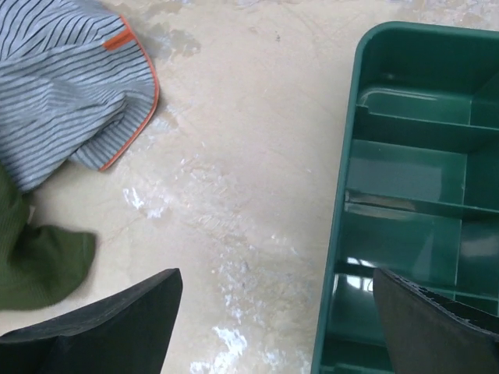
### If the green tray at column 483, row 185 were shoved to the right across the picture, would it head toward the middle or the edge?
The edge.

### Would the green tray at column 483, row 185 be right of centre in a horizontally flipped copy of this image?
No.

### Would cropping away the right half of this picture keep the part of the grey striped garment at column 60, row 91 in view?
Yes.

